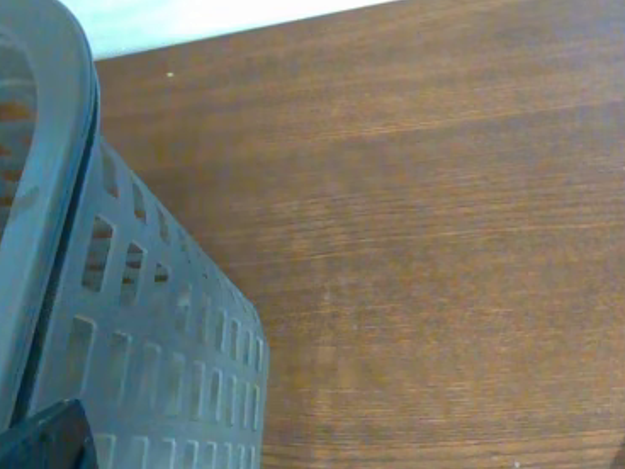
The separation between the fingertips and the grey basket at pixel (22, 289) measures 99 millimeters.
